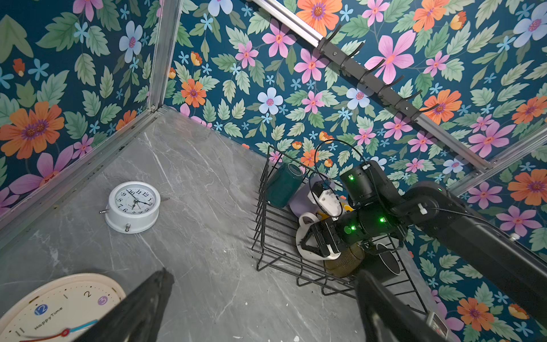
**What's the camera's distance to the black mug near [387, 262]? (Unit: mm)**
Close to 473 mm.

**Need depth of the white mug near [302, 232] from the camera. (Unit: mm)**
That's 494 mm.

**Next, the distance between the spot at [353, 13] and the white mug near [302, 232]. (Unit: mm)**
561 mm or so.

